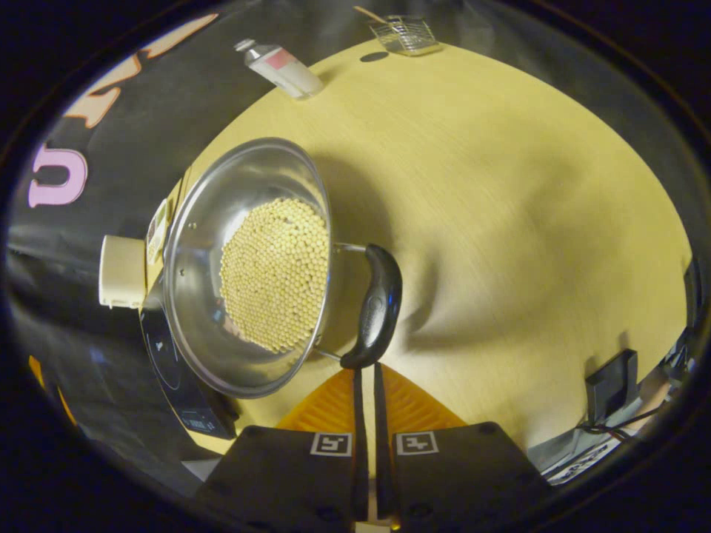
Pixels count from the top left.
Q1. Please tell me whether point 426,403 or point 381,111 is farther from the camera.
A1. Point 381,111

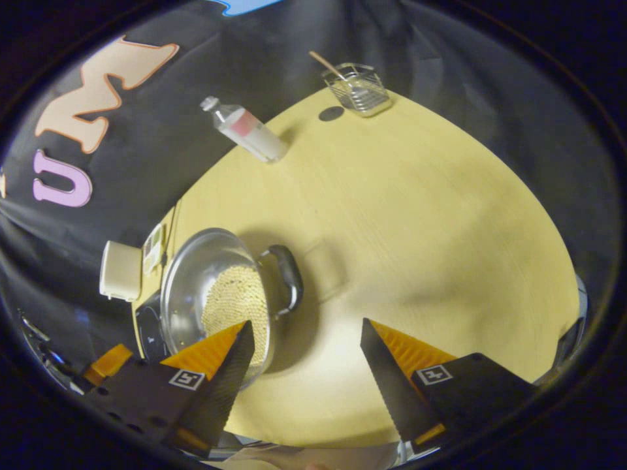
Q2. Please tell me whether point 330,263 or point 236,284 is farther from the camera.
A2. Point 236,284

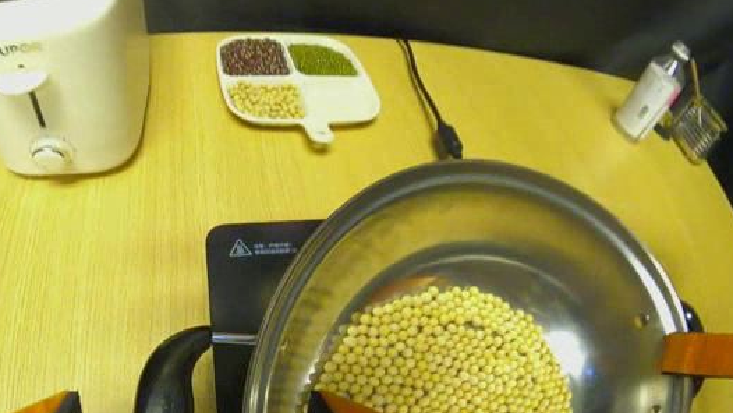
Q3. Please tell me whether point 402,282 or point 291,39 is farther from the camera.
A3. Point 291,39

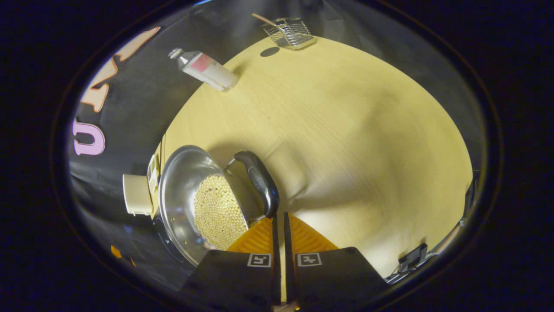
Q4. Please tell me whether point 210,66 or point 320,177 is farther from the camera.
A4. Point 210,66

